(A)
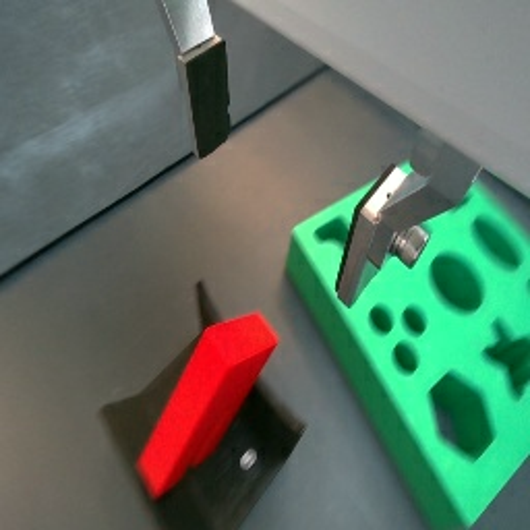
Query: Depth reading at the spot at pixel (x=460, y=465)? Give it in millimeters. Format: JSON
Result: {"answer_mm": 243}
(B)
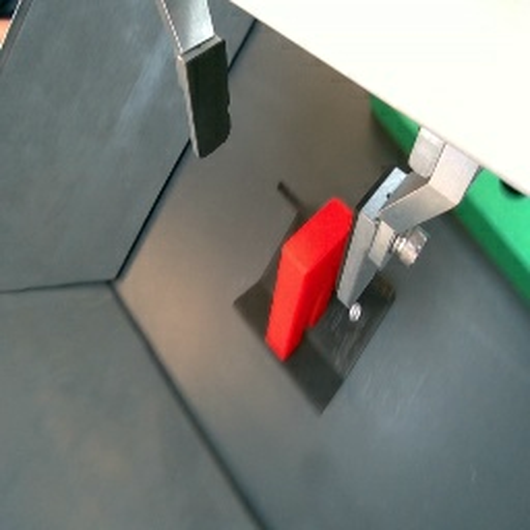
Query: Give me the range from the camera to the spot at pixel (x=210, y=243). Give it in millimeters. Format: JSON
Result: {"answer_mm": 398}
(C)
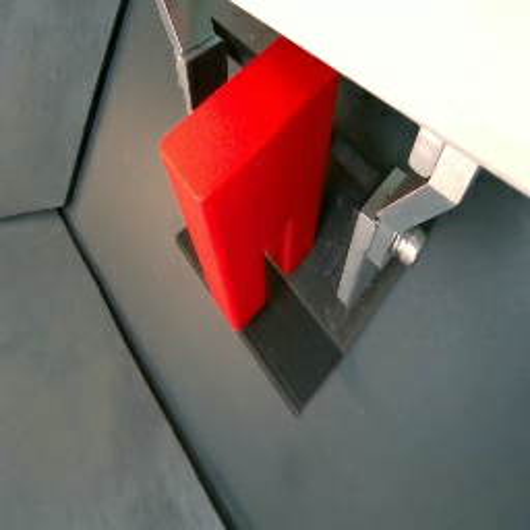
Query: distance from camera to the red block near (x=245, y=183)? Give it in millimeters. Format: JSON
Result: {"answer_mm": 107}
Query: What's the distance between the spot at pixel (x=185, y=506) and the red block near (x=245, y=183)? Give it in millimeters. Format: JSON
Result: {"answer_mm": 229}
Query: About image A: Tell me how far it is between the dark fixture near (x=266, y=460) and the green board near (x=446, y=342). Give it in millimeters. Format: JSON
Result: {"answer_mm": 178}
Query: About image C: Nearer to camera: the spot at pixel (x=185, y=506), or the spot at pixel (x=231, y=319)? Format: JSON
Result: {"answer": "spot at pixel (x=231, y=319)"}
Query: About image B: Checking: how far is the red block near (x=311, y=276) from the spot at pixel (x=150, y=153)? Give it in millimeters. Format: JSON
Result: {"answer_mm": 277}
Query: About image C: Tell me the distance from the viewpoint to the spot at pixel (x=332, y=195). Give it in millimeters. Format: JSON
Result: {"answer_mm": 193}
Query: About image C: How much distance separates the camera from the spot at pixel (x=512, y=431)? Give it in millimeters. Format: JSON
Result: {"answer_mm": 160}
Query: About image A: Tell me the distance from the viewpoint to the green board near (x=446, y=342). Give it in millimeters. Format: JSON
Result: {"answer_mm": 287}
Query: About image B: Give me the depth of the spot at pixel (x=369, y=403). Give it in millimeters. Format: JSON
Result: {"answer_mm": 310}
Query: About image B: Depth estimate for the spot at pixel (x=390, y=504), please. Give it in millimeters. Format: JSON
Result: {"answer_mm": 294}
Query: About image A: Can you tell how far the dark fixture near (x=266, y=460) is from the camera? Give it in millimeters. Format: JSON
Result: {"answer_mm": 274}
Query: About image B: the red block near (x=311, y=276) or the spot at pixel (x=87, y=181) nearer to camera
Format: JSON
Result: {"answer": "red block near (x=311, y=276)"}
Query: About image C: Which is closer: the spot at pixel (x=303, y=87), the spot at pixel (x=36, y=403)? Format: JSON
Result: {"answer": "spot at pixel (x=303, y=87)"}
